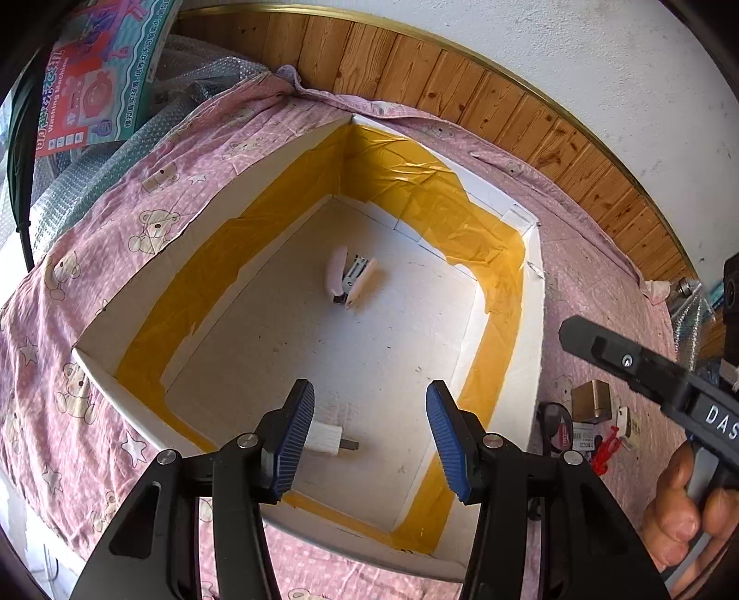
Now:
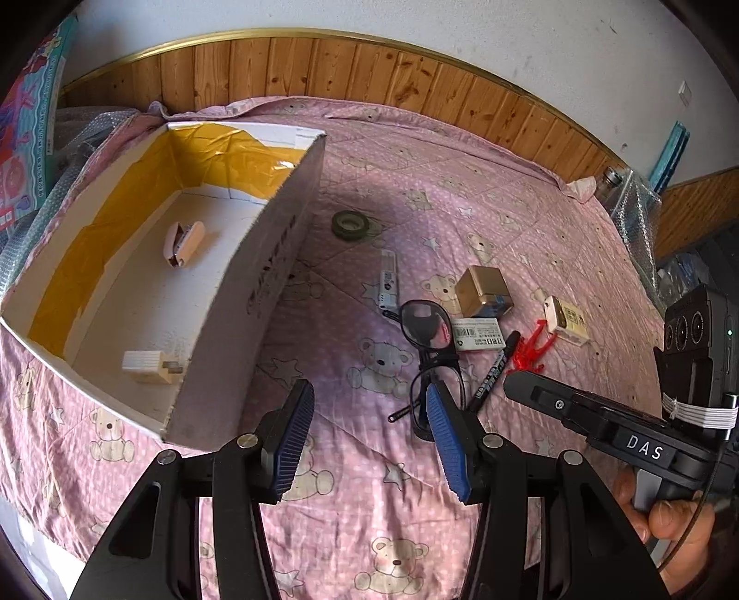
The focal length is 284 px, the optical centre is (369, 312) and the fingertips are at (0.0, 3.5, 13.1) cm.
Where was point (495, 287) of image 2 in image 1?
[604, 401]
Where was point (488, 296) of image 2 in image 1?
[601, 410]
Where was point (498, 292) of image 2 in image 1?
[606, 407]
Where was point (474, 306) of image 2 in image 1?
[587, 415]
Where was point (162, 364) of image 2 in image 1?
[340, 443]
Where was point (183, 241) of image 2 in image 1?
[357, 277]
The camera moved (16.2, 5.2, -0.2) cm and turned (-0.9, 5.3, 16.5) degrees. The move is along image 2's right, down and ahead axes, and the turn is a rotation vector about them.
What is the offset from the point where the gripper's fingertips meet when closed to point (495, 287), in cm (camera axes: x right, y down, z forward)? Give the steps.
Match in image 1: (604, 401)
Lens distortion: too large to triangulate
Depth by eye ≈ 28.9 cm
Right of the camera ≈ 13.9 cm
Down from the camera ≈ -2.8 cm
Offset = (right, down, depth) - fingertips = (13.9, -2.8, 28.9) - (0.0, 3.5, 13.1) = (13.9, -6.3, 15.8) cm
Between the fingers? no
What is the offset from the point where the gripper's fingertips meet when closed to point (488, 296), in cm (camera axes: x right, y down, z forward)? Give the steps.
Match in image 1: (601, 410)
Lens distortion: too large to triangulate
Depth by eye ≈ 27.9 cm
Right of the camera ≈ 12.6 cm
Down from the camera ≈ -1.8 cm
Offset = (right, down, depth) - fingertips = (12.6, -1.8, 27.9) - (0.0, 3.5, 13.1) = (12.6, -5.3, 14.8) cm
Between the fingers? no
